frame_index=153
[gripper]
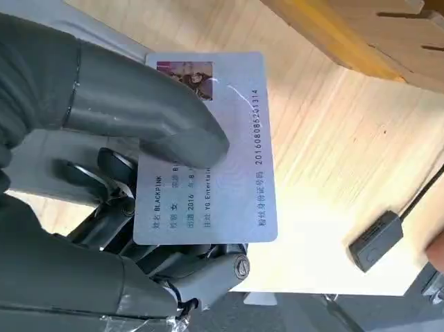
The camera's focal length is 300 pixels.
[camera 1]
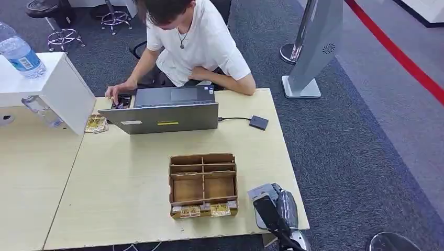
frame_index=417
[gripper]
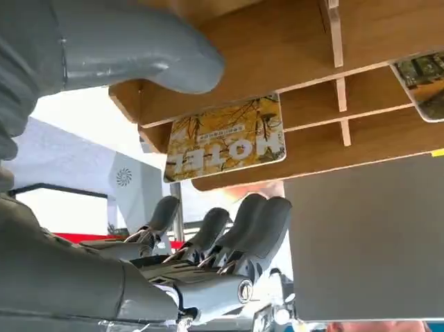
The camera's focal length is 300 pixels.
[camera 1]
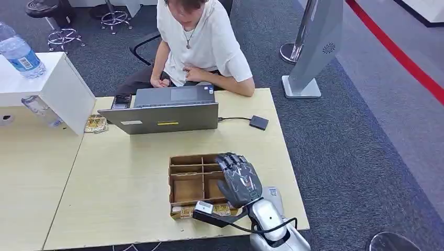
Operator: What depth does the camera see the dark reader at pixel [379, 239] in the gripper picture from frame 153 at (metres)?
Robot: 0.36
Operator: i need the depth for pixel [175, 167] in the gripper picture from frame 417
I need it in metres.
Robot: 0.13
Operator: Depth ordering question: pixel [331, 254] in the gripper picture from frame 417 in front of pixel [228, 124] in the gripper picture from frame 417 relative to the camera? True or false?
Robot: False
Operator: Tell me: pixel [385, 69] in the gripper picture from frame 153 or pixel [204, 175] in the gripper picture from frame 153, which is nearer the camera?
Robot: pixel [204, 175] in the gripper picture from frame 153
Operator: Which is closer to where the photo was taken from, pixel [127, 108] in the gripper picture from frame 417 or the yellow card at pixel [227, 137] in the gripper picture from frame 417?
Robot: yellow card at pixel [227, 137] in the gripper picture from frame 417
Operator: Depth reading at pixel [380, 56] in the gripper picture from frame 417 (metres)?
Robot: 0.12
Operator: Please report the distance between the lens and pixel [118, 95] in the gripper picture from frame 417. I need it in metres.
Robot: 0.15
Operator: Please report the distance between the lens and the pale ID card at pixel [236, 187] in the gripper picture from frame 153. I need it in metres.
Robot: 0.13
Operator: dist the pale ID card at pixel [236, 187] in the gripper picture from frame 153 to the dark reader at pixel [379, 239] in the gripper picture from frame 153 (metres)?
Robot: 0.31
